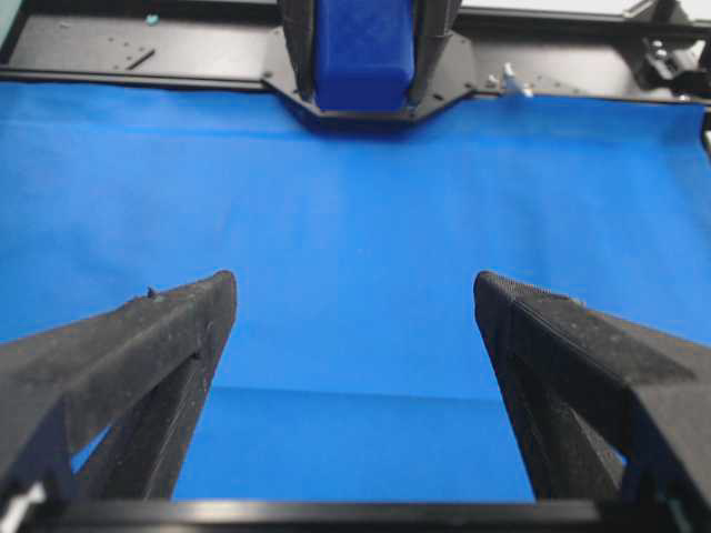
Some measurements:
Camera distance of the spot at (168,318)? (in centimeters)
12.4 cm
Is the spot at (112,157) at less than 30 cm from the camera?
no
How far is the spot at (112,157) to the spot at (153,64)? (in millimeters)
150 mm
